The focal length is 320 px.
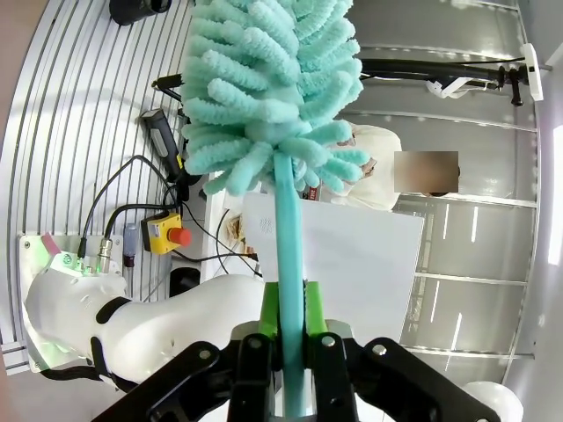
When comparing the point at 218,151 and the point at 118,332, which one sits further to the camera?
the point at 118,332

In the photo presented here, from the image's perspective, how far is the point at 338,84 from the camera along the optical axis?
5.41 inches

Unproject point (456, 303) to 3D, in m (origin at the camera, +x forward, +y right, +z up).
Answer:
(2.059, 1.246, -0.575)

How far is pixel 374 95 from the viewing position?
7.450 ft

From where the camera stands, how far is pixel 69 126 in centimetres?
33.8

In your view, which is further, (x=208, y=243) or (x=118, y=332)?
(x=208, y=243)

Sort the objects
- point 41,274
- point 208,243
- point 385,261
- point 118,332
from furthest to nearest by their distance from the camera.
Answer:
point 208,243, point 385,261, point 41,274, point 118,332

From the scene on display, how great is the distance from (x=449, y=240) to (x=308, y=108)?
223.0 centimetres

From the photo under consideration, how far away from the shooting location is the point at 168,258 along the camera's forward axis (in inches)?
22.86

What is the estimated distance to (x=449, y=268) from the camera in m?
2.06

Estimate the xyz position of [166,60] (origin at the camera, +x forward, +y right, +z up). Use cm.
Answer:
(50.2, -22.2, 30.5)

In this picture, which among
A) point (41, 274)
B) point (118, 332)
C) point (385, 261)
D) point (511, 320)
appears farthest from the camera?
point (511, 320)

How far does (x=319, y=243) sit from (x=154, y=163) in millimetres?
322

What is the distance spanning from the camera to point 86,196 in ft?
1.27

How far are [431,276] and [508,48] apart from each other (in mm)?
2122

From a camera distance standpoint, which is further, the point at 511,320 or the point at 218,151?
the point at 511,320

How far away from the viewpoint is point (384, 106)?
2237mm

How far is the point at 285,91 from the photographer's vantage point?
13.7cm

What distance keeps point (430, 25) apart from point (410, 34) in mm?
231

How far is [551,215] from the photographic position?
66.55 inches

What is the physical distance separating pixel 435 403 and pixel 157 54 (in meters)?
0.60

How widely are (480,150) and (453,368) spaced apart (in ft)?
5.44

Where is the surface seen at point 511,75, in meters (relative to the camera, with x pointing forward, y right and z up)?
(0.303, 0.288, 0.193)
